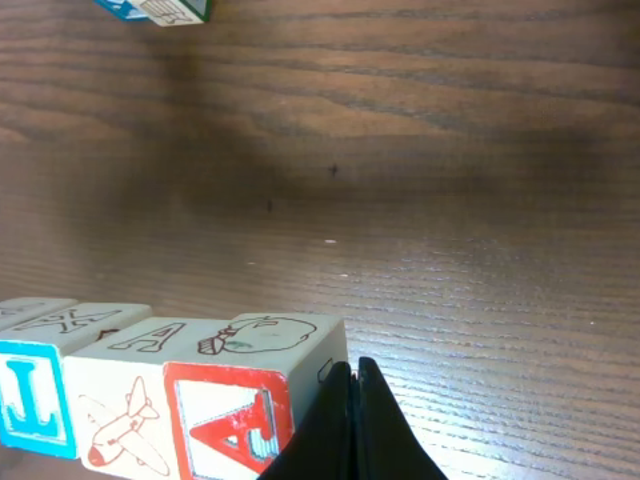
Depth-wise, the spot at 26,50 exceeds the red A-looking block seen at 228,416 by 207 mm.
Depth-wise, the spot at 11,42 exceeds the spot at 592,196 by 130 mm.
Depth-wise, the spot at 416,247 exceeds the spot at 40,432 by 86 mm.
Depth-wise, the spot at 147,108 exceeds the spot at 259,415 by 170 mm.
From where the picture was taken, the white block seen at 119,416 is about 97 mm away.
The white block seen at 119,416 lies at a distance from the red A-looking block seen at 228,416 of about 28 mm.
The spot at 147,108 lies at a distance from the spot at 40,432 of about 194 mm.
